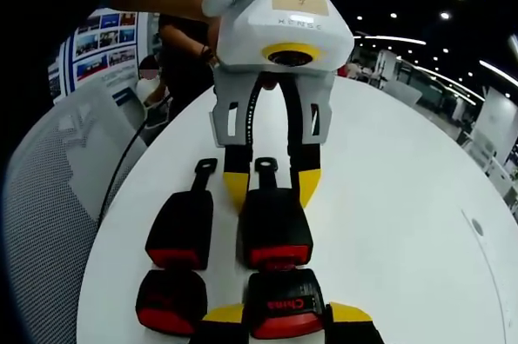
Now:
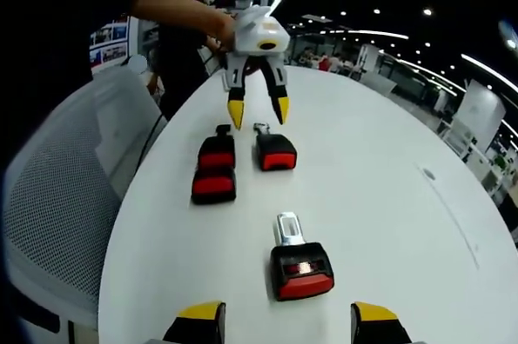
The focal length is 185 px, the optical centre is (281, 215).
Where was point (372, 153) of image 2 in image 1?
[420, 201]
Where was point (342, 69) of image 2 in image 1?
[361, 75]
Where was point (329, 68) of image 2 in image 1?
[348, 74]
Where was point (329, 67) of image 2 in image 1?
[348, 73]
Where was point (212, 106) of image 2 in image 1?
[203, 124]
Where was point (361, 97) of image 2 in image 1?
[389, 109]
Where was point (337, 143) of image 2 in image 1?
[376, 189]
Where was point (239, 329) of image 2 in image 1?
out of view
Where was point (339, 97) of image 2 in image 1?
[366, 109]
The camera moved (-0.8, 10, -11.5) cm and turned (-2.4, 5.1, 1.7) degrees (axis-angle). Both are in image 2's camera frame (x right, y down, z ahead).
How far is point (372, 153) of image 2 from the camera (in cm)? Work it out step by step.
Match in image 1: (420, 201)
Lens distortion: too large to triangulate
Depth by eye ≈ 35.9 cm
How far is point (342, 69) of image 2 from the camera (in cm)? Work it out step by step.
Match in image 1: (361, 75)
Lens distortion: too large to triangulate
Depth by eye ≈ 352.4 cm
